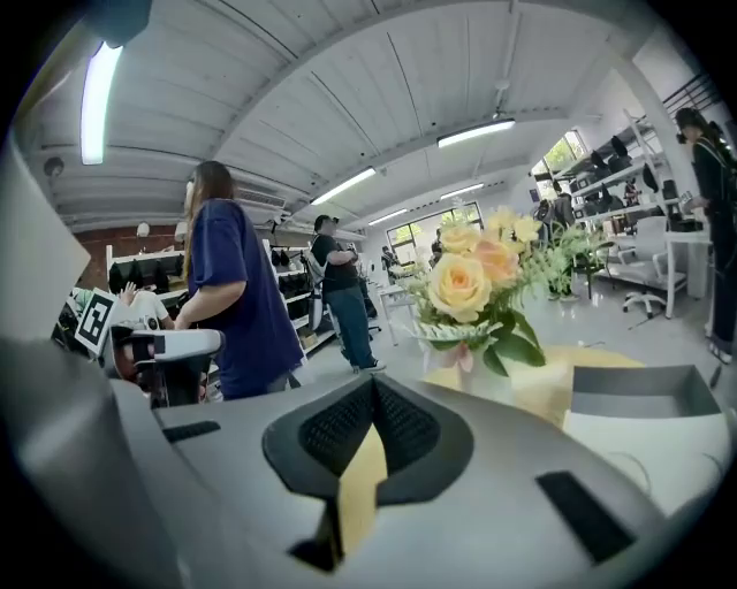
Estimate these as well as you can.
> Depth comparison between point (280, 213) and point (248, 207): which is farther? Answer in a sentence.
My answer is point (280, 213).
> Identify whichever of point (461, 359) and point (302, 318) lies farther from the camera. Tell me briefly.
Looks like point (302, 318).
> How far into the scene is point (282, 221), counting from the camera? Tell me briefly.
3.00 meters.
